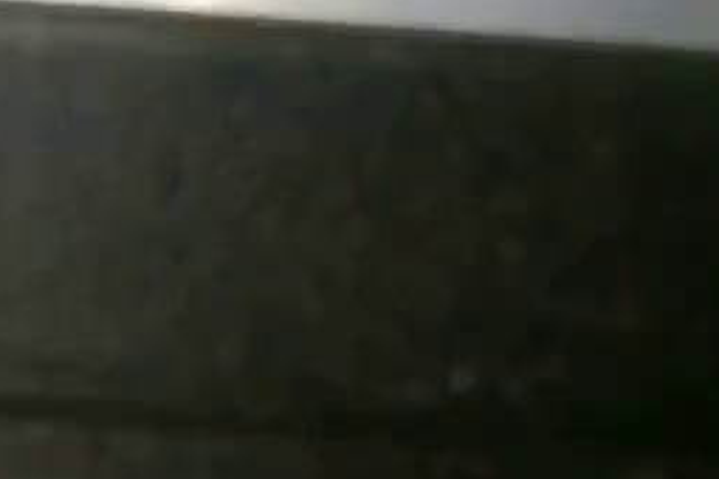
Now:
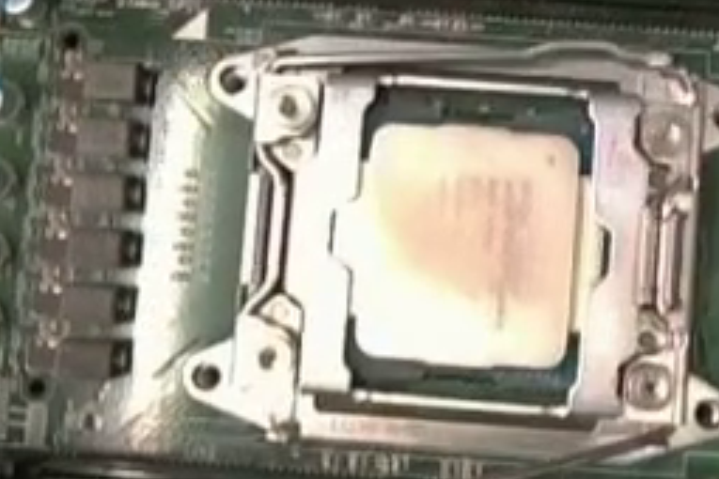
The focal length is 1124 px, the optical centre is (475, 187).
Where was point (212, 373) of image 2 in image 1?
out of view
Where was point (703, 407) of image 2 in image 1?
out of view
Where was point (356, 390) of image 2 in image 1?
out of view
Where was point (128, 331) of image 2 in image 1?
out of view
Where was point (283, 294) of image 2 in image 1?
out of view
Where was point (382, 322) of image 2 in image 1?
out of view
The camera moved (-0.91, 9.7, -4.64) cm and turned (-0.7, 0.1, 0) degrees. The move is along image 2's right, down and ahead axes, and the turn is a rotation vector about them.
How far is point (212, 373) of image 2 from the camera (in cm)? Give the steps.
Same point in image 1: out of view, so can't triangulate
Depth by eye ≈ 21.0 cm
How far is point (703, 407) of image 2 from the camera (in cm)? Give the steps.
Same point in image 1: out of view, so can't triangulate
Depth by eye ≈ 21.0 cm
